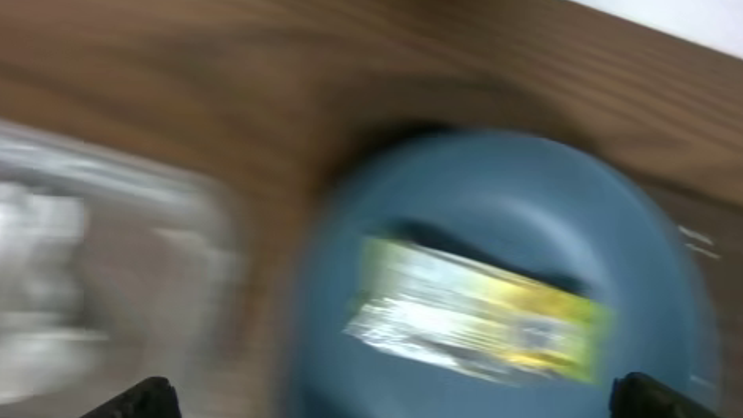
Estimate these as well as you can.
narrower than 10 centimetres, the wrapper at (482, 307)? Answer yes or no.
Yes.
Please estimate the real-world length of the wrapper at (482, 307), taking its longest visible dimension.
13.4 centimetres.
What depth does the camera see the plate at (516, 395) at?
27.7 centimetres.
